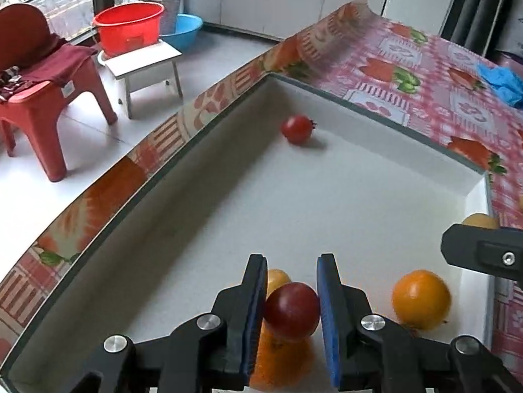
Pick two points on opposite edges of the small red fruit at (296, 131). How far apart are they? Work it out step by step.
Real size: about 2.5 cm
Edges: (287, 140), (310, 119)
Size in pixels = sqrt((310 - 287)^2 + (140 - 119)^2) = 31 px
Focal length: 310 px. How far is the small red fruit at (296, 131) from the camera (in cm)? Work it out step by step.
Depth = focal length * real size / size in pixels = 310 * 2.5 / 31 = 25.0 cm
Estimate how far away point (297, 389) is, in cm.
12.9
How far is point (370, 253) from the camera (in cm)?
19.3
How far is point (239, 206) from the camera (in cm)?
19.9
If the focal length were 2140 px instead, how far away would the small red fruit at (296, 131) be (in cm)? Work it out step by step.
Depth = focal length * real size / size in pixels = 2140 * 2.5 / 31 = 172.6 cm
